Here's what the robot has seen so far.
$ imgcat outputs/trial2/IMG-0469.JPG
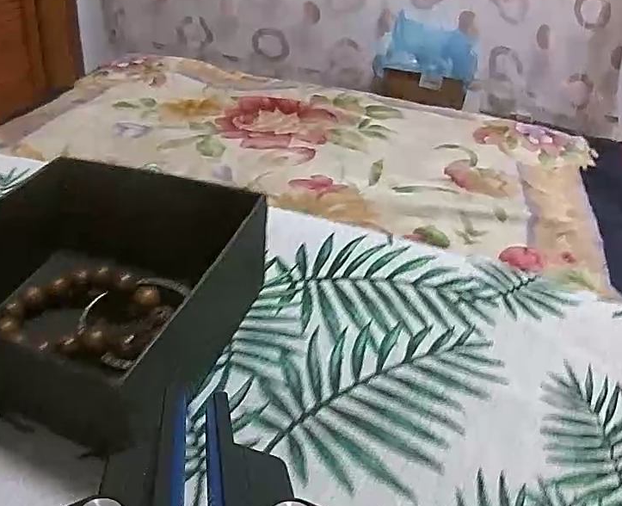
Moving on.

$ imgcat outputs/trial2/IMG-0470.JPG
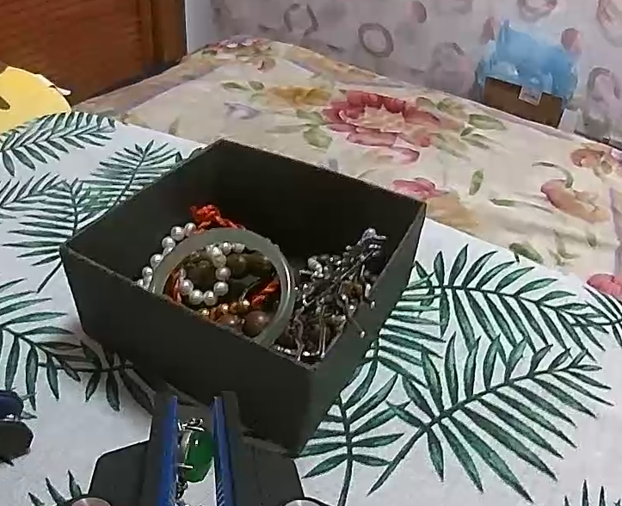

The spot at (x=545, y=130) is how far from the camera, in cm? ~125.4cm
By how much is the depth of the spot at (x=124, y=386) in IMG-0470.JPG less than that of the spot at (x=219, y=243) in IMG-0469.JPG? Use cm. 3.7cm
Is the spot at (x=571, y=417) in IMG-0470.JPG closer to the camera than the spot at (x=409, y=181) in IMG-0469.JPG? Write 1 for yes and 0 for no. 1
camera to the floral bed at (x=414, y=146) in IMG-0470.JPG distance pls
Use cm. ~110.7cm
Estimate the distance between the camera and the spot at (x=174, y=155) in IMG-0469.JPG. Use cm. ~102.0cm
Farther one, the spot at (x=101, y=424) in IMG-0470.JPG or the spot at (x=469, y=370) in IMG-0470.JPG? The spot at (x=469, y=370) in IMG-0470.JPG
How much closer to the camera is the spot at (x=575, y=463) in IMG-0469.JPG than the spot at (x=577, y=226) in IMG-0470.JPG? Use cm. 72.1cm
